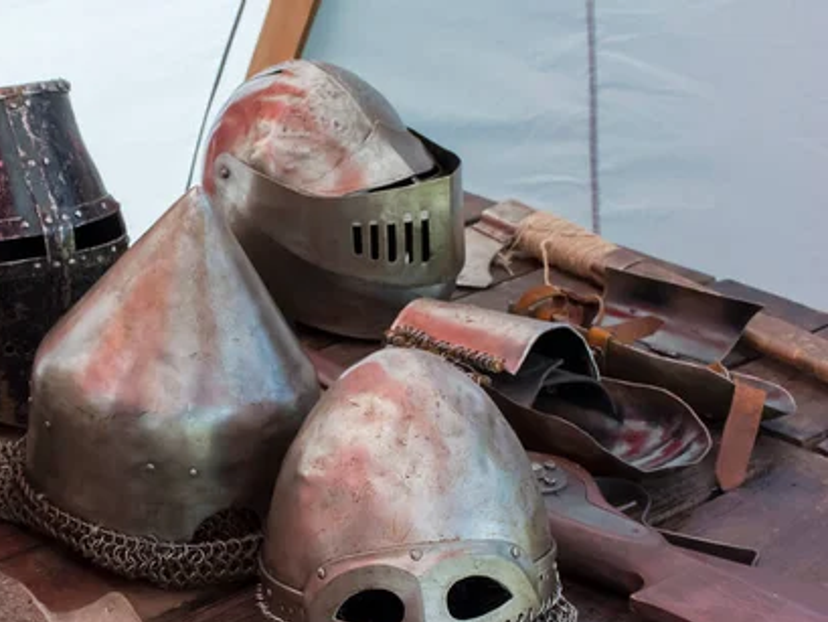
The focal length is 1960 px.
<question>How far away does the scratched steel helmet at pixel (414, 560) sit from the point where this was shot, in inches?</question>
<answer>54.0 in</answer>
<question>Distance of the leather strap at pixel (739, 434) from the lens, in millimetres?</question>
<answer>1713 mm</answer>
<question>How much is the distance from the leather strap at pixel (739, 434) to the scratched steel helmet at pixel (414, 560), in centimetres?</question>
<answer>47.5 cm</answer>
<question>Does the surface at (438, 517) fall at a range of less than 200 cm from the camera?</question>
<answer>yes</answer>
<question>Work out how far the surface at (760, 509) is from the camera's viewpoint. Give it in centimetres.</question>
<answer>165.1 cm</answer>
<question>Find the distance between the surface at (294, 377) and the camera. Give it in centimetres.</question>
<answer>156.3 cm</answer>
